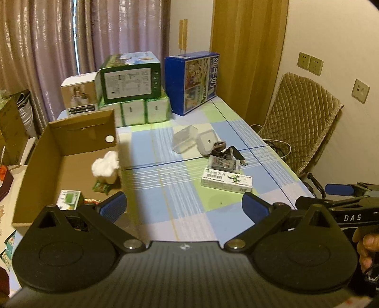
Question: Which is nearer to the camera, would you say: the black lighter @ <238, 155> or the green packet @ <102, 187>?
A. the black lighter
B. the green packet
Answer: B. the green packet

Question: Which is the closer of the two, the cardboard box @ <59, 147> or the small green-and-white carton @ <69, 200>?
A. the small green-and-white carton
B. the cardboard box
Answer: A. the small green-and-white carton

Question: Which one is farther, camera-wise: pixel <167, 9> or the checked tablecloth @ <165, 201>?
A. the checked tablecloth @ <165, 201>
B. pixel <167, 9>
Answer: B. pixel <167, 9>

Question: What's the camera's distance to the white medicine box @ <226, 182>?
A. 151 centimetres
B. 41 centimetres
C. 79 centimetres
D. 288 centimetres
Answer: B. 41 centimetres

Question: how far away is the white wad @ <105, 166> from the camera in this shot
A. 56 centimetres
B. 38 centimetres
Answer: B. 38 centimetres

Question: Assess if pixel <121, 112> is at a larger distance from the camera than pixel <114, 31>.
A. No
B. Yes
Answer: A. No

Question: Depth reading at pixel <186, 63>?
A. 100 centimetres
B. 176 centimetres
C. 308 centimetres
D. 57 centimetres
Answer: D. 57 centimetres

